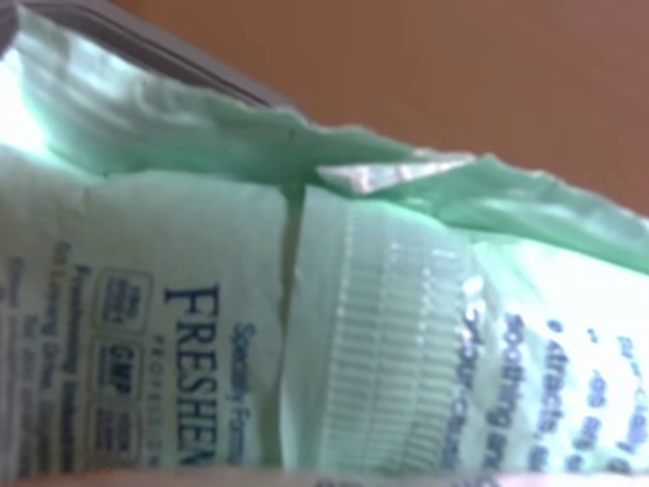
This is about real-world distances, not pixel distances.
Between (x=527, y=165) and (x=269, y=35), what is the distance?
1.139 feet

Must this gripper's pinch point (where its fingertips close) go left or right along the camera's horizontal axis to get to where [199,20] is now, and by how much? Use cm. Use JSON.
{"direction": "left", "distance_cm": 15.7}

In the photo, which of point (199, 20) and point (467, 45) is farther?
point (199, 20)

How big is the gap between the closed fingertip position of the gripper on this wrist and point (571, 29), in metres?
0.455

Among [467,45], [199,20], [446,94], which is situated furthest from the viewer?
[199,20]

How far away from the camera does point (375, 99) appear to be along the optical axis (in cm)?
54.0

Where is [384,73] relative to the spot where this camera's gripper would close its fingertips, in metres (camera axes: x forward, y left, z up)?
(0.416, -0.072, 0.231)

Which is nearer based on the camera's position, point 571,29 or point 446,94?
point 571,29

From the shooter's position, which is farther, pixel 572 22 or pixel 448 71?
pixel 448 71

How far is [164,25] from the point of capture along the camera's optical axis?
1.901 ft

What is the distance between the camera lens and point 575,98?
0.450 metres

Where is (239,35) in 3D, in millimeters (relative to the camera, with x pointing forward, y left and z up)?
(547, 106, 260)

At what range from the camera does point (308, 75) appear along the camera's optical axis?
1.809 feet

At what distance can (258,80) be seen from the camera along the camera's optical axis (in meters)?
0.586

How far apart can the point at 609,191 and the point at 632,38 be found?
0.575 ft

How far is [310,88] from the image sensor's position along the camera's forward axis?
0.564 metres

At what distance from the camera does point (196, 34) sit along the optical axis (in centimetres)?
57.0

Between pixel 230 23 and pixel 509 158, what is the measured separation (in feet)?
1.238

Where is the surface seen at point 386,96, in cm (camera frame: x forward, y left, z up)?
(53.2, -7.4, 17.8)

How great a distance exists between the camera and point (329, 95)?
56.2 centimetres

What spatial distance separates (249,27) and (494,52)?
0.287m

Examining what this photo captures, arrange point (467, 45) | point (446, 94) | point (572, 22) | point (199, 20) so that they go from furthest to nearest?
1. point (199, 20)
2. point (446, 94)
3. point (467, 45)
4. point (572, 22)

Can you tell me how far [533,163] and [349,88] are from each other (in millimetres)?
237

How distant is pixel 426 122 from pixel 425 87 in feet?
0.151

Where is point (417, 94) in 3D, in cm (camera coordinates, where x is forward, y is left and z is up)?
(51.3, -10.8, 17.4)

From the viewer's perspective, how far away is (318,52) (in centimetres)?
52.3
